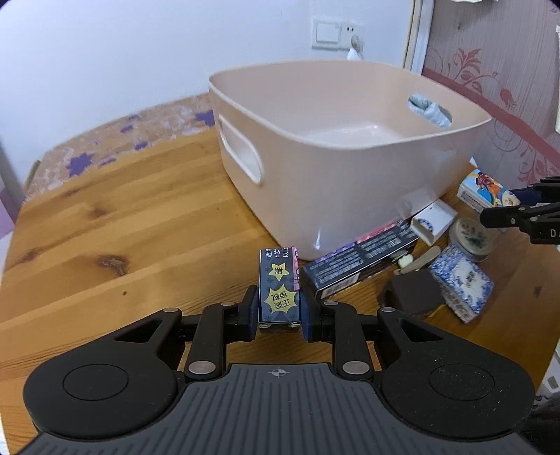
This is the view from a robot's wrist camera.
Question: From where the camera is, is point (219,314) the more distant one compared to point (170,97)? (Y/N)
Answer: N

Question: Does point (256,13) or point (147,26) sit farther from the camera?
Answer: point (256,13)

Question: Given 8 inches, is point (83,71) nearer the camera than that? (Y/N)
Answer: N

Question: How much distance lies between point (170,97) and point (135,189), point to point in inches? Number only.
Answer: 12.5

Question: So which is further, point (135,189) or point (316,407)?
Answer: point (135,189)

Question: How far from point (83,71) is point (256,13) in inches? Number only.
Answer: 15.3

